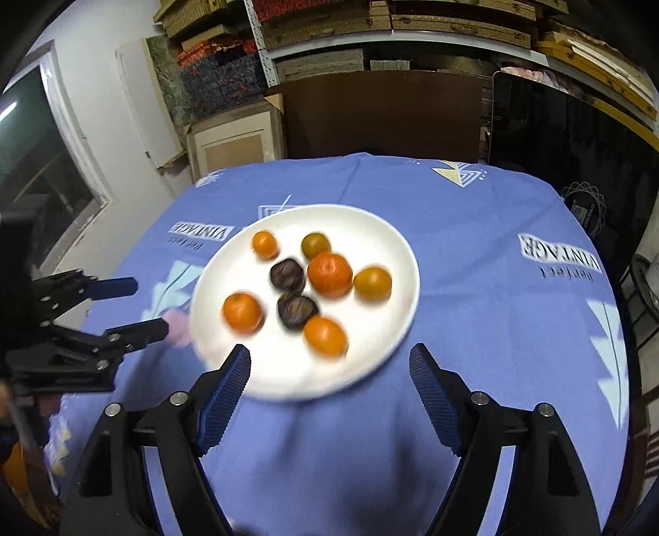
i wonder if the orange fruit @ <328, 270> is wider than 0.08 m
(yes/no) no
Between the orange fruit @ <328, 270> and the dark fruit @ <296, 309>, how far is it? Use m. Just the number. 0.049
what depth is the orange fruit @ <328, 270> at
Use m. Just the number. 0.249
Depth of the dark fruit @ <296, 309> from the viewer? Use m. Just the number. 0.243
